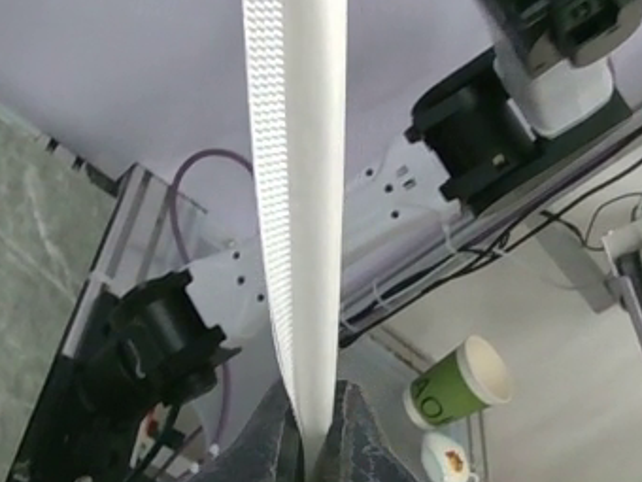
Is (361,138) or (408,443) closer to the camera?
(361,138)

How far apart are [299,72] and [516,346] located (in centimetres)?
116.1

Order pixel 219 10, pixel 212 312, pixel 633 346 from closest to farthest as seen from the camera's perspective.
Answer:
pixel 212 312 < pixel 219 10 < pixel 633 346

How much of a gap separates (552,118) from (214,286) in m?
0.261

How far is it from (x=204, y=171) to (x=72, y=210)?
0.154 metres

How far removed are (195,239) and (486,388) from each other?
372mm

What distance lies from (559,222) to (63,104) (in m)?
0.525

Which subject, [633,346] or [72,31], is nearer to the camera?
[72,31]

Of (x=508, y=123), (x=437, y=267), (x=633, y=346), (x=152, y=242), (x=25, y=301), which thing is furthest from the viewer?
(x=633, y=346)

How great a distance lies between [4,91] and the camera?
823 millimetres

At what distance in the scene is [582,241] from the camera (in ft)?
2.874

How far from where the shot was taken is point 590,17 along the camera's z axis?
1.065ft

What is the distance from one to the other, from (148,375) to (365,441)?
0.497m

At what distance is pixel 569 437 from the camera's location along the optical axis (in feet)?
4.430

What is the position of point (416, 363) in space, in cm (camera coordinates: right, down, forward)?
(12.6, 16.2, 105.8)

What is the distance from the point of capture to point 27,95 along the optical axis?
826 millimetres

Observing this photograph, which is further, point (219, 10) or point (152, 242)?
point (152, 242)

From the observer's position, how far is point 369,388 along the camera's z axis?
949mm

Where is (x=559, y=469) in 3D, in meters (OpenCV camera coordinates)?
(0.428, 0.408, 1.412)

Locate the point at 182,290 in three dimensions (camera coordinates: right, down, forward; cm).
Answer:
(-9.8, 3.6, 58.8)

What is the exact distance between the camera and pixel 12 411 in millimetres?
605

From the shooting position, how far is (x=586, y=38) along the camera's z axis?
32.7 centimetres

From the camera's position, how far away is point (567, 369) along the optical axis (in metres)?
1.237
